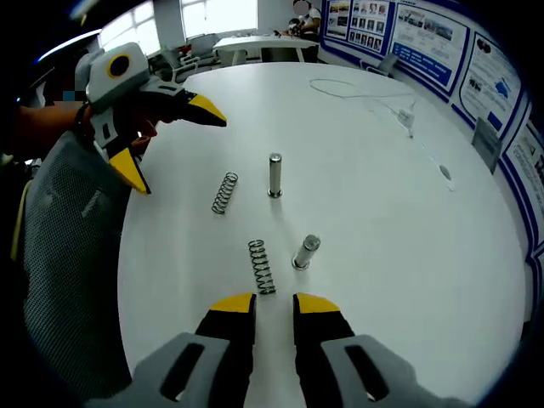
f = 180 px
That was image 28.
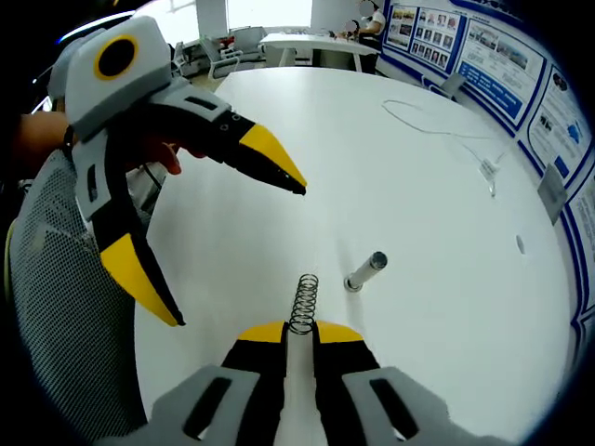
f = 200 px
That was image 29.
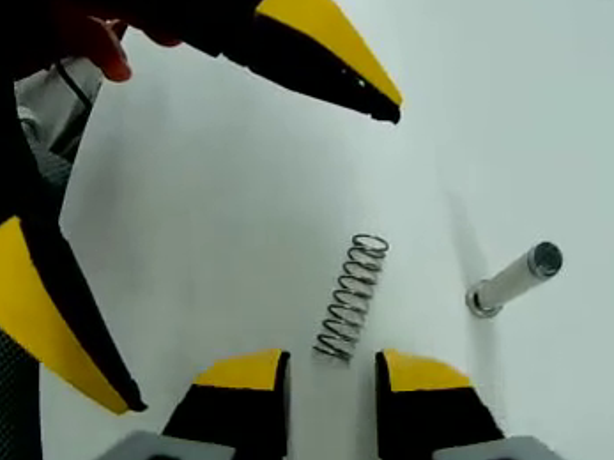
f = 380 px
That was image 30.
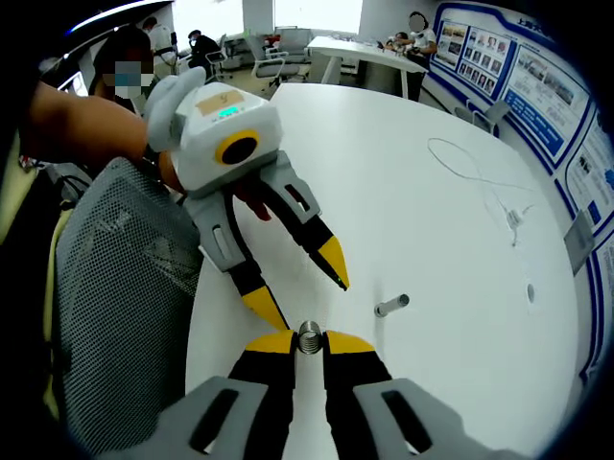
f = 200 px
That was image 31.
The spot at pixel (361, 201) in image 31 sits 28.8 centimetres from the camera.
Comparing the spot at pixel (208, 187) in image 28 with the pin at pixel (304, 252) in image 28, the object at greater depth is the spot at pixel (208, 187) in image 28.
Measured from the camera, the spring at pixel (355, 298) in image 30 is 15.6 centimetres away.
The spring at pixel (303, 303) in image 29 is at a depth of 15.4 centimetres.
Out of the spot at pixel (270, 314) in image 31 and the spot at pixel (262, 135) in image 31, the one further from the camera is the spot at pixel (270, 314) in image 31.
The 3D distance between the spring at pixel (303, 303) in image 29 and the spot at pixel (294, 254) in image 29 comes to 4.5 centimetres.
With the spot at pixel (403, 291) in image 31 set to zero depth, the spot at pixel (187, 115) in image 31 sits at -14.3 centimetres.
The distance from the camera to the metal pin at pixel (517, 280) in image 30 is 10.6 centimetres.
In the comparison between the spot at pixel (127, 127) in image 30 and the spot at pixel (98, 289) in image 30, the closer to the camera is the spot at pixel (98, 289) in image 30.
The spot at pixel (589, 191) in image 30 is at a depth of 16.0 centimetres.
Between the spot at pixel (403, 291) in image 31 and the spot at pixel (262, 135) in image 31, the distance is 22.5 centimetres.
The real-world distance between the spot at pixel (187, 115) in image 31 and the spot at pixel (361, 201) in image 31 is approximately 25.1 centimetres.
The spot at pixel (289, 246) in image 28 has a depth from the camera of 17.8 centimetres.
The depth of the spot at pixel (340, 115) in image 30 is 19.2 centimetres.
